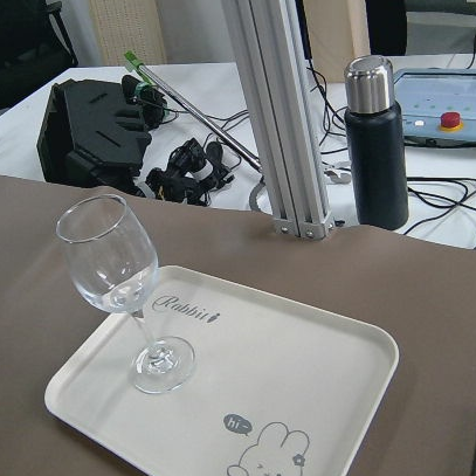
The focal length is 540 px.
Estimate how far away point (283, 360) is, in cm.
52.1
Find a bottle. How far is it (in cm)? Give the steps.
Pixel: (373, 121)
Opposite edges: (349, 147), (402, 140)
Apparent size = √((402 − 349)² + (147 − 140)²) = 53 px
Physical size ≈ 6.6 cm
Distance from the camera = focal length × physical size / apparent size = 540 × 6.6 / 53 = 67.2 cm
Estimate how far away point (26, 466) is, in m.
0.510
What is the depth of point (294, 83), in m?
0.525
